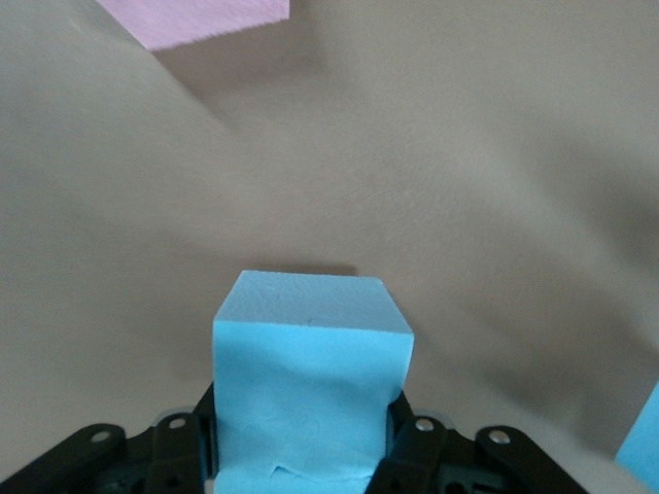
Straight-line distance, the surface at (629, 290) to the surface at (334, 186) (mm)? Approximately 168 mm.
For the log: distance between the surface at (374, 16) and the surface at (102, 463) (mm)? Just about 187 mm.
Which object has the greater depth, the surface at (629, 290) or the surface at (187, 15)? The surface at (629, 290) is the more distant one.
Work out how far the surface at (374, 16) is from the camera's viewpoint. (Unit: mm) About 172 mm from the camera.
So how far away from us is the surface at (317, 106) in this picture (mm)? It's 175 mm away.
